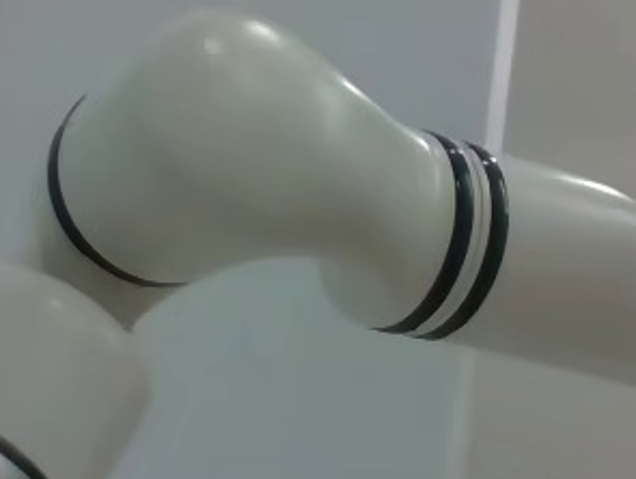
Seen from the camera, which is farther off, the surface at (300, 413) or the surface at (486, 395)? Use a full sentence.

Checking the surface at (300, 413) against the surface at (486, 395), the farther from the camera turns out to be the surface at (486, 395).

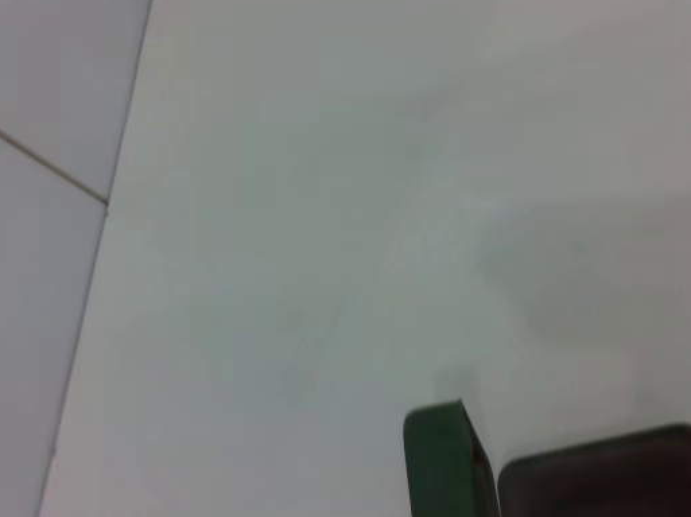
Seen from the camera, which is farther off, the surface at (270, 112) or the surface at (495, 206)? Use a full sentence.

Checking the surface at (270, 112) against the surface at (495, 206), the farther from the camera turns out to be the surface at (270, 112).

